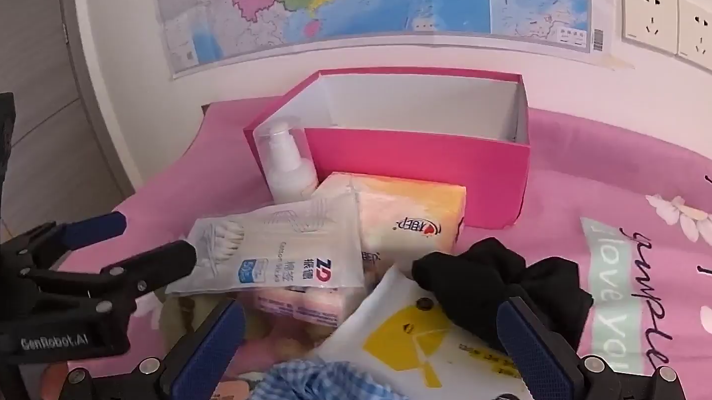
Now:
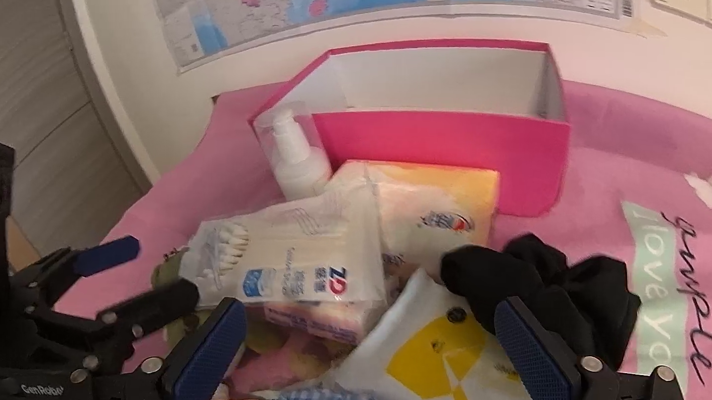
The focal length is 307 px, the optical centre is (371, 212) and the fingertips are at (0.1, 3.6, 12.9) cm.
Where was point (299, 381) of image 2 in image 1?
[284, 361]
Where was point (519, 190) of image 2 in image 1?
[484, 204]
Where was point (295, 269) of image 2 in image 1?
[286, 260]
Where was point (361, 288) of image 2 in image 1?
[343, 277]
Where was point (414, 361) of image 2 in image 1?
[388, 340]
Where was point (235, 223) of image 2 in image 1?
[230, 221]
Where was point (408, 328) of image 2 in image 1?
[383, 313]
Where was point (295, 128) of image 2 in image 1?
[289, 139]
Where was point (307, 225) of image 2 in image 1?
[297, 224]
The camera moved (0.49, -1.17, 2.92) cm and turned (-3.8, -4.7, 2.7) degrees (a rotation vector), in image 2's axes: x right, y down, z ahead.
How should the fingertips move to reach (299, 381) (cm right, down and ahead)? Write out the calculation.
Match in image 1: (284, 361)
Lens distortion: too large to triangulate
Estimated depth: about 15.1 cm
Right of the camera: about -4.1 cm
Down from the camera: about 9.5 cm
Offset = (right, down, depth) - fingertips = (-4.1, 9.5, 15.1) - (0.1, 3.6, 12.9) = (-4.2, 5.9, 2.2) cm
Would the fingertips close on that exact spot? no
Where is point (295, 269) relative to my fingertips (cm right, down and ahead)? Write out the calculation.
Match in image 1: (286, 260)
Lens distortion: small
Corrected for the turn = (286, 260) rotated by (3.8, 4.7, -2.7) degrees = (315, 242)
Disparity in y = 242 - 269 = -27 px
Pixels from centre = 242 - 212 = 30 px
Depth = (focal length * move down - pixels from centre * move ahead) / disparity = (307 * (-1.17) - 30 * 2.92) / (-27) = (-359.19 - 87.6) / (-27) = -446.79 / (-27) = 16.5 cm
Right of the camera = (x - centre x) * depth / focal length = (295 - 371) * 16.5 / 307 = -4.1 cm
Down from the camera = (y - centre y) * depth / focal length = (269 - 212) * 16.5 / 307 = 3.1 cm
Offset = (right, down, depth) - fingertips = (-4.1, 3.1, 16.5) - (0.1, 3.6, 12.9) = (-4.2, -0.5, 3.6) cm
Would the fingertips close on that exact spot? no
